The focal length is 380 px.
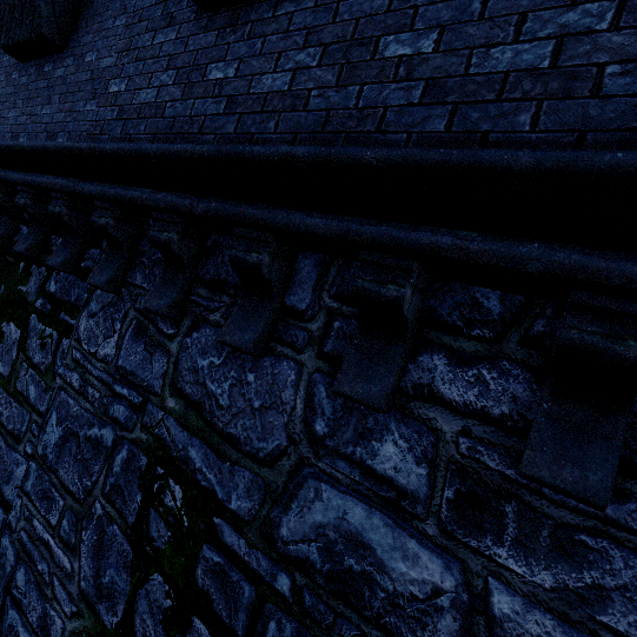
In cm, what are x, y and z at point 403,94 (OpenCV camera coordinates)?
(46, -121, 197)

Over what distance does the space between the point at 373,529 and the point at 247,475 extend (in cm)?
95

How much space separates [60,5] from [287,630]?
6560mm

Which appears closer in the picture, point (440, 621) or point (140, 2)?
point (440, 621)

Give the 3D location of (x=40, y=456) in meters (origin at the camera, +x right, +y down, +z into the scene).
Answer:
(-2.98, 1.46, 4.05)

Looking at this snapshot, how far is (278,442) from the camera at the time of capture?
2623 mm

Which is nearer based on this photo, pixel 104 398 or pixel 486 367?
pixel 486 367

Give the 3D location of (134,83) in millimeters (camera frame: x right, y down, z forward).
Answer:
(-1740, -2237, 3398)

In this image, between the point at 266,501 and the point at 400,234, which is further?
the point at 266,501

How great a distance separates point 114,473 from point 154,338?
125 cm

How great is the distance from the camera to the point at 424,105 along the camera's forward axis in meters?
1.90

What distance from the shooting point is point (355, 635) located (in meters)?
2.20

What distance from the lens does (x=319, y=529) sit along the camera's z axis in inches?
94.0

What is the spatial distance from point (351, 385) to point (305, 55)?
2129 millimetres

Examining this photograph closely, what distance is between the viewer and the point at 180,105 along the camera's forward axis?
9.75 ft

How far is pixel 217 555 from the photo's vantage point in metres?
2.73

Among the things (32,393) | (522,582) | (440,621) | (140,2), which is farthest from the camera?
(32,393)

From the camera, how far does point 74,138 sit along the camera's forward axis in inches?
151

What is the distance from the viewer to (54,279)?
4.54m

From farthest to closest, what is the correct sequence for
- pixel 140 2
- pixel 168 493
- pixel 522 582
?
pixel 140 2, pixel 168 493, pixel 522 582

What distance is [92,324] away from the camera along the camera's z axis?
13.0 feet

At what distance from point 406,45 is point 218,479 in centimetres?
307

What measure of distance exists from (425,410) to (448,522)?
561mm
